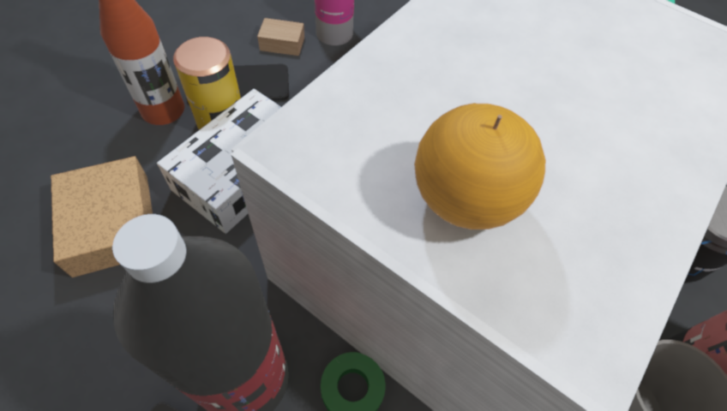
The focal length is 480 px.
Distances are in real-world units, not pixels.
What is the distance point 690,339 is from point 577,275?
0.272 meters

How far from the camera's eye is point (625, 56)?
0.437 meters

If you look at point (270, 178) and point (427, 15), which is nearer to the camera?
point (270, 178)

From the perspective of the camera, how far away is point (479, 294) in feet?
1.013

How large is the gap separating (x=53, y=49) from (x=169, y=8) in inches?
7.34

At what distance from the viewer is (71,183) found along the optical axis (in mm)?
558

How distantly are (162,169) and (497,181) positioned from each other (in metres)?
0.427

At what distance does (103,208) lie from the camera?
0.543m

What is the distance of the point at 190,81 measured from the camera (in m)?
0.568

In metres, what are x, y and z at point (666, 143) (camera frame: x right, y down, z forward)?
(0.243, -0.050, 0.385)

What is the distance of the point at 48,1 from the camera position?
2.590 feet

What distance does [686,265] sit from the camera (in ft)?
1.075

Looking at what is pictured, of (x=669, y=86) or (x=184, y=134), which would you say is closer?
(x=669, y=86)

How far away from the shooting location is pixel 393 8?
2.714 ft

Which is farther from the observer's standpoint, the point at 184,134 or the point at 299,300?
the point at 184,134

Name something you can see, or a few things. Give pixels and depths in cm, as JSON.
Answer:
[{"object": "box", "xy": [95, 212], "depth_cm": 54.0}, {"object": "block", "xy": [281, 37], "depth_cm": 73.4}, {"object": "can", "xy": [207, 78], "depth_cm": 56.3}]

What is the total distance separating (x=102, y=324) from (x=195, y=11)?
528 mm

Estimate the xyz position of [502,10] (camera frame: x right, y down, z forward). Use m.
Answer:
(0.134, -0.188, 0.463)
